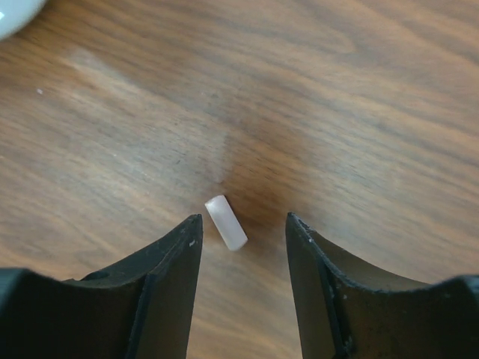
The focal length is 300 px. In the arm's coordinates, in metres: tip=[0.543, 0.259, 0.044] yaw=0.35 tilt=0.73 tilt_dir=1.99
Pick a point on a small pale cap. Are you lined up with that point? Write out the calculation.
Small pale cap: pixel (220, 211)
Spot straight below the gripper: (245, 210)
Error right in the image ≈ -0.014 m
Error up in the image ≈ 0.000 m
Image right, in the arm's axes = (cos(yaw), sin(yaw)) = (cos(0.35), sin(0.35)) = (0.939, 0.343)
Image up, in the arm's axes = (-sin(yaw), cos(yaw)) = (-0.343, 0.939)
Move = error right × image right + error up × image up = -0.014 × (0.939, 0.343) + 0.000 × (-0.343, 0.939) = (-0.013, -0.005) m
New position = tip + move = (0.543, 0.259) + (-0.013, -0.005) = (0.530, 0.254) m
Distance to move = √((-0.013)² + (-0.005)²) = 0.014 m
Lined up (within 0.02 m)? 0.014 < 0.02, so yes
